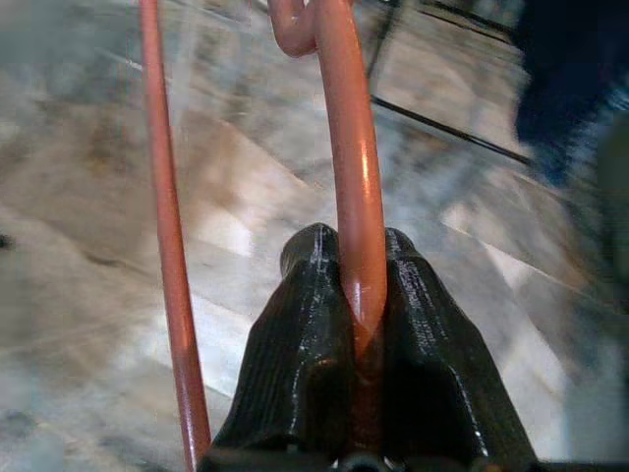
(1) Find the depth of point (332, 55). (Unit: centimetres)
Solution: 7.5
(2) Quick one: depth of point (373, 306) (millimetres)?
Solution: 66
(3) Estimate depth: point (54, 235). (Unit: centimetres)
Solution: 85.5
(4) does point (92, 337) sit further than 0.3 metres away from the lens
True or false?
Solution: True.
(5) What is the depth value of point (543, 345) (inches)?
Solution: 35.3
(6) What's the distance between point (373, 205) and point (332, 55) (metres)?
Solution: 0.030
